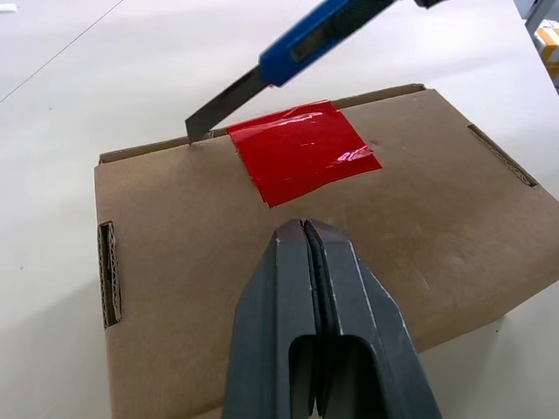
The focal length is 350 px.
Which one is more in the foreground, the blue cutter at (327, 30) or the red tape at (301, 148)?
The blue cutter
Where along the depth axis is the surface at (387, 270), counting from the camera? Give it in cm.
10.2 centimetres
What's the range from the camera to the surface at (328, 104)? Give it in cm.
15.2 centimetres
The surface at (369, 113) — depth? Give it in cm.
14.9 centimetres
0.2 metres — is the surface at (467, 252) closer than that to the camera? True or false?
True
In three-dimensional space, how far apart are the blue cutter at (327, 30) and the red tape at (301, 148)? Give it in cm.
4.5 centimetres
